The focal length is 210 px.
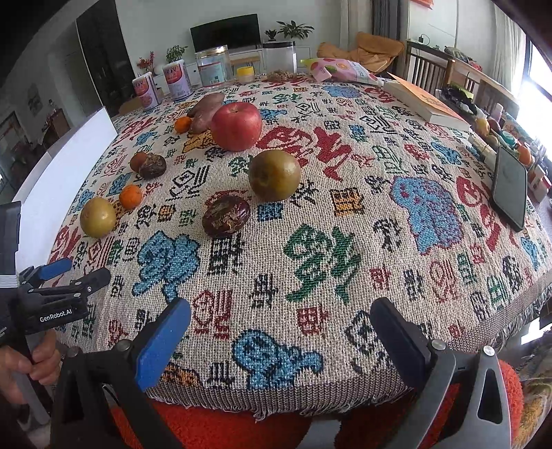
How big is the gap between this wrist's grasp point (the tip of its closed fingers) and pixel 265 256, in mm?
48

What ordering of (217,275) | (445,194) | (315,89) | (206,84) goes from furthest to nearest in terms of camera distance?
1. (206,84)
2. (315,89)
3. (445,194)
4. (217,275)

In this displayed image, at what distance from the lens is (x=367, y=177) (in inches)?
8.37

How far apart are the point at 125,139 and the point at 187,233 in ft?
1.300

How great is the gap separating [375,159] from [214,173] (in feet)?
0.643

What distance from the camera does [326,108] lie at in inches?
12.74

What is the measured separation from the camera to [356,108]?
324mm

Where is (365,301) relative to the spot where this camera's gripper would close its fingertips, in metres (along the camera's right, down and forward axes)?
(0.062, 0.010, 0.012)

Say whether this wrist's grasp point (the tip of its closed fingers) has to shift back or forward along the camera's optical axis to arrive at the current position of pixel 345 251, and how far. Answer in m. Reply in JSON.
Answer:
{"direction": "forward", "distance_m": 0.037}

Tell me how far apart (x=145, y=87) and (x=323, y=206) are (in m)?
0.623

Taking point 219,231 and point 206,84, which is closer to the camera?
point 219,231

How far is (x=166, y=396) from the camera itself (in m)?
0.114

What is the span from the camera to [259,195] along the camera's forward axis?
189mm

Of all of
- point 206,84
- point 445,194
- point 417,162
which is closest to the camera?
point 445,194

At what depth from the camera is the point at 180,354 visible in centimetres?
12.8

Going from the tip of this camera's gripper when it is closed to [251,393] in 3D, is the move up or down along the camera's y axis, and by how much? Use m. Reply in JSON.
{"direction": "down", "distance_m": 0.069}

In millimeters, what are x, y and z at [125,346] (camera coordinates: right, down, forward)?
(-59, 42, 58)

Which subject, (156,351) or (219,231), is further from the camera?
(219,231)

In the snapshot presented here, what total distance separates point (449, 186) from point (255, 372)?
0.936 feet

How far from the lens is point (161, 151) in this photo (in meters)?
0.287

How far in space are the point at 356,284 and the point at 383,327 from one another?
0.064 meters

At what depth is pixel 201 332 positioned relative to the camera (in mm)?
139

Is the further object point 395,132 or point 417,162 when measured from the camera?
point 395,132

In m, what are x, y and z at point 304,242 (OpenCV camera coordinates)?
(0.021, 0.004, 0.174)

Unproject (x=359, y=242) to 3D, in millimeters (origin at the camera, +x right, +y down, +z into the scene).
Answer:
(67, 5, 168)

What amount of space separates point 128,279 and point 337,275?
19.1cm

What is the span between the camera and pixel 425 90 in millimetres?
1267
